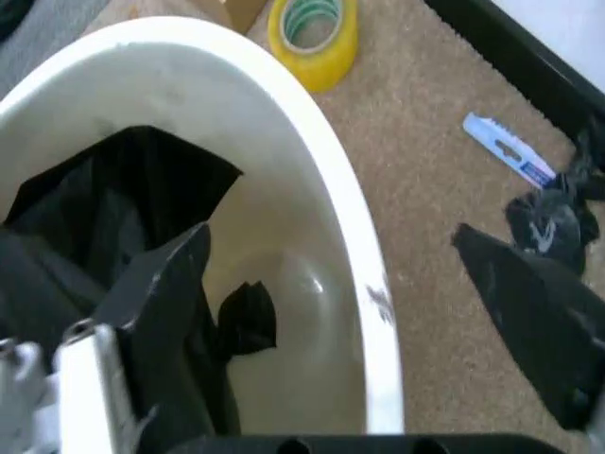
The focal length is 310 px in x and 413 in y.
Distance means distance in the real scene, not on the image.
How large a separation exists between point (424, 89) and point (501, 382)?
0.864ft

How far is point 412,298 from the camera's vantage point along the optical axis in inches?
13.40

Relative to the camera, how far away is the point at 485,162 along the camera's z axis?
349 mm

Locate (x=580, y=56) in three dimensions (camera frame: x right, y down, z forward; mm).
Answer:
(260, -120, 283)

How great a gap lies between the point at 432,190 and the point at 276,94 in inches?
11.37

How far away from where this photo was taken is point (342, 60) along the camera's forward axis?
405mm

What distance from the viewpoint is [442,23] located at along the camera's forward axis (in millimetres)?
397

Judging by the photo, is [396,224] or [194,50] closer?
[194,50]

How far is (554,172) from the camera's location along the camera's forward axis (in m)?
0.327

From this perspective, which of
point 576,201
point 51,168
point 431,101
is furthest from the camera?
point 431,101

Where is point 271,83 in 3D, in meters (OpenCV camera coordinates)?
(-0.011, -0.044, 0.123)

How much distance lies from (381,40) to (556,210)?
0.256 m

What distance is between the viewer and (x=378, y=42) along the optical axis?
418 mm

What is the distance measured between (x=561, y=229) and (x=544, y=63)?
128 mm

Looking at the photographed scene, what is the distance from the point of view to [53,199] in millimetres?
188

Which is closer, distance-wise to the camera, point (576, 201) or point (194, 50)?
point (194, 50)

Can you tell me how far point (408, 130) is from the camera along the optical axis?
38.3 cm
